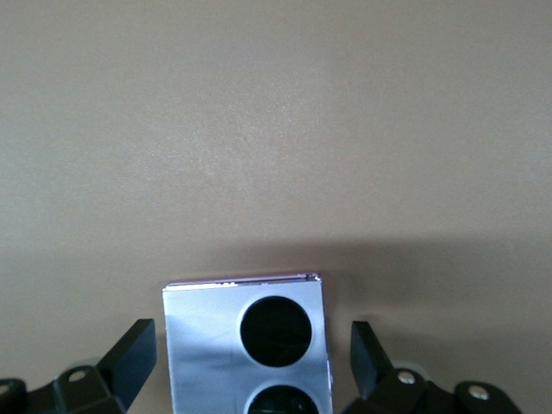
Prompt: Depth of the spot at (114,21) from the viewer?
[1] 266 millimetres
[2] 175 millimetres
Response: [2]

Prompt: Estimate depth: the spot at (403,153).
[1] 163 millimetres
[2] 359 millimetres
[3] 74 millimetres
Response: [1]

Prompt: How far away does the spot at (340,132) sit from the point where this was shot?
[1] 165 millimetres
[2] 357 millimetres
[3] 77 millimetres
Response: [1]

